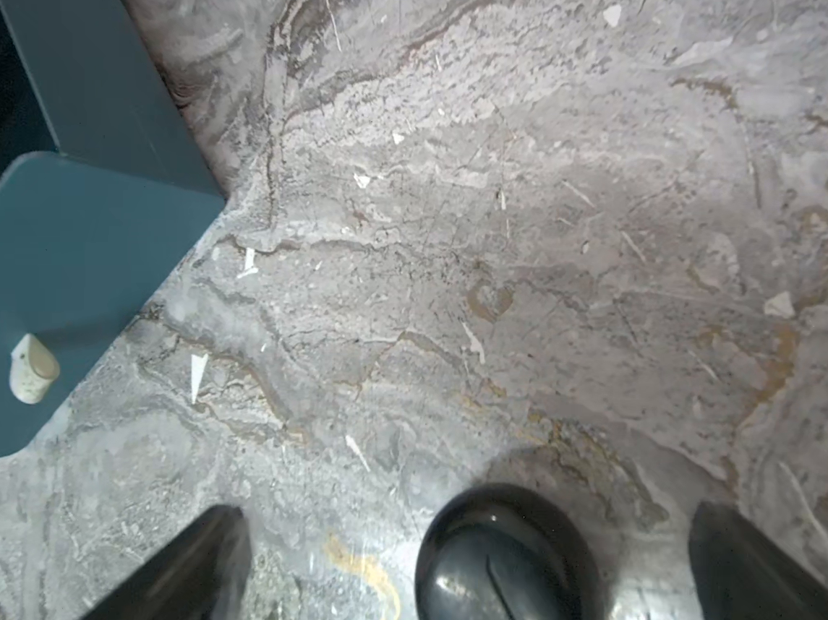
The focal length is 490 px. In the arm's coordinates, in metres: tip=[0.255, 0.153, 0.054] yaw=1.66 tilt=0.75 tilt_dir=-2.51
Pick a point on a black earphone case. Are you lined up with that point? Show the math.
Black earphone case: at (510, 587)
Where the gripper would land, going straight down: (548, 472)
Gap right in the image ≈ -0.003 m
Gap up in the image ≈ -0.020 m
Image right, in the arm's axes = (cos(yaw), sin(yaw)) = (cos(1.66), sin(1.66)) = (-0.089, 0.996)
Image up, in the arm's axes = (-sin(yaw), cos(yaw)) = (-0.996, -0.089)
Move = gap right * image right + gap up * image up = -0.003 * (-0.089, 0.996) + (-0.020) * (-0.996, -0.089) = (0.020, -0.001) m
Goal = tip + move = (0.255, 0.153) + (0.020, -0.001) = (0.275, 0.152) m
Length of the move = sqrt(0.020^2 + (-0.001)^2) = 0.02002 m
Lined up (within 0.02 m)? 0.02002 >= 0.02, so no
